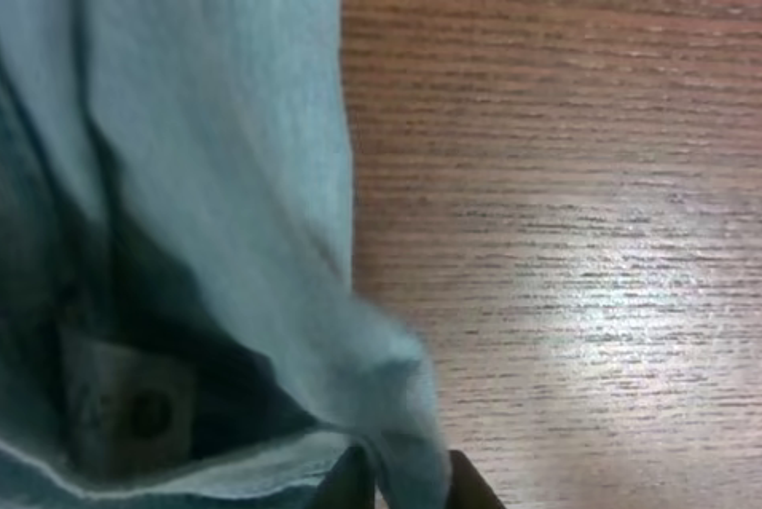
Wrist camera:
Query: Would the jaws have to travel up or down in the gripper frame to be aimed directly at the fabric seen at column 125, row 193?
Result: up
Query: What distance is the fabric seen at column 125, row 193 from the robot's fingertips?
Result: 6.9 cm
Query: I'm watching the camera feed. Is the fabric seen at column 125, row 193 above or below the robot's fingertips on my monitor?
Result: above
